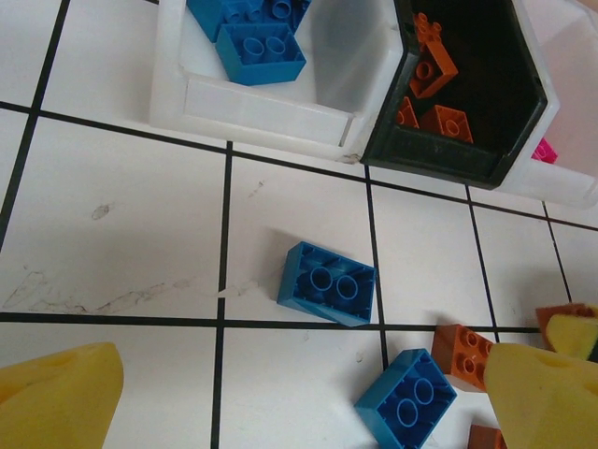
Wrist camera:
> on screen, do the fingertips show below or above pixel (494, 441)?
Above.
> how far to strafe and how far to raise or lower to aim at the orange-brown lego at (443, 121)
Right 11.0 cm / up 1.9 cm.
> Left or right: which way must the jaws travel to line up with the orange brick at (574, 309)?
Right.
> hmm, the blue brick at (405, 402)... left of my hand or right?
Right.
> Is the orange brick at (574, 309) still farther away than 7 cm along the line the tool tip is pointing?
Yep.
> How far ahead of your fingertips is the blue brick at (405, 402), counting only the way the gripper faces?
6.4 cm.
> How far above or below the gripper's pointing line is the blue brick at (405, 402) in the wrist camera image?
Down 9.7 cm.
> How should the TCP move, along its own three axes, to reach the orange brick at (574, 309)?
Right 19.3 cm / down 9.4 cm / forward 13.7 cm.
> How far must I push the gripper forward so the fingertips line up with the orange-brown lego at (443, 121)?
22.3 cm.
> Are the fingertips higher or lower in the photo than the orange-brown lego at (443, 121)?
Lower.
